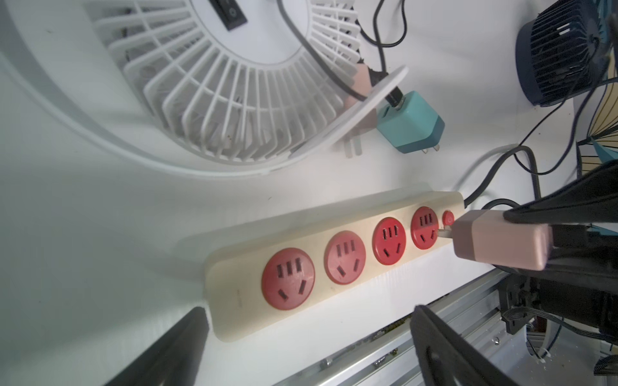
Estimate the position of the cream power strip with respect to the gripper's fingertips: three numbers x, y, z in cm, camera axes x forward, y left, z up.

(3.3, 4.4, 0.3)

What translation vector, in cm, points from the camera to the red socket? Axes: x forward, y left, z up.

(19.9, -10.7, -3.0)

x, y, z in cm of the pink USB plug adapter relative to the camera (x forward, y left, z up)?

(13.8, -12.0, -3.1)

